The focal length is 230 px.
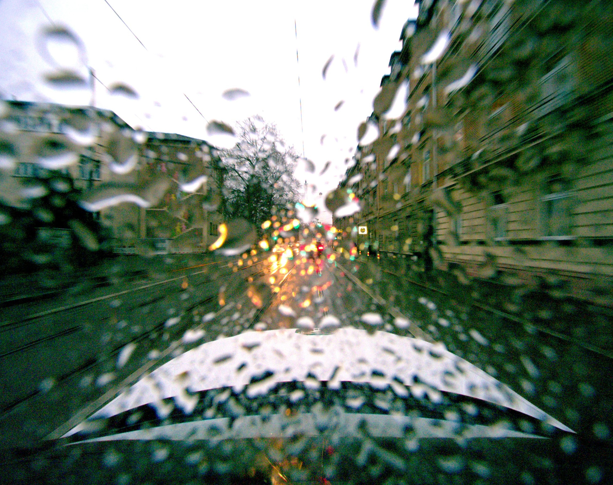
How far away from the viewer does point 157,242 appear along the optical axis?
81.1ft

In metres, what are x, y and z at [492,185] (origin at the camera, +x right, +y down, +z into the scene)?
(7.01, -2.10, 8.84)

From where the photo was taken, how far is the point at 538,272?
6.98 m

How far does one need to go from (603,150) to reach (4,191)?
38.2m

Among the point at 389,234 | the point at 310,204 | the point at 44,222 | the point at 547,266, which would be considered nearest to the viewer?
the point at 547,266

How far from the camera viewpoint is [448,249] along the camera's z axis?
11.7 m

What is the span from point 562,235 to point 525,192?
1625 mm

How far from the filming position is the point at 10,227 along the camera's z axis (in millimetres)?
13690

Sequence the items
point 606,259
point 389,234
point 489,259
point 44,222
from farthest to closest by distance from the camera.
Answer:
point 389,234, point 44,222, point 489,259, point 606,259

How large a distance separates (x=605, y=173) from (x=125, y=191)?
3375 centimetres

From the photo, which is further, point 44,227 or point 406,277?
point 44,227

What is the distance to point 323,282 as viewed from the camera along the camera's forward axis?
8.87 m

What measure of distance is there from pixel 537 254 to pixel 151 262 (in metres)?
29.7

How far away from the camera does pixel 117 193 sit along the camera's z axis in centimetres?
2359

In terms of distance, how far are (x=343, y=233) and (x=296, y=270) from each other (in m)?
33.0

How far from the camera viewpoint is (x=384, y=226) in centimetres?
2241

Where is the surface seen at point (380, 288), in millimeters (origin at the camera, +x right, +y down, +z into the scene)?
(2315, 1550, 7599)

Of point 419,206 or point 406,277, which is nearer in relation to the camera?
point 406,277

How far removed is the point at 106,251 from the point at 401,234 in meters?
27.4

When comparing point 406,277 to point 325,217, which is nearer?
point 406,277

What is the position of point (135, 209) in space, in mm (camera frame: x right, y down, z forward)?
(-20634, -3608, 26950)

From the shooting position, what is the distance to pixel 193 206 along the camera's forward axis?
28765 millimetres

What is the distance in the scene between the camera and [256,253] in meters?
33.0
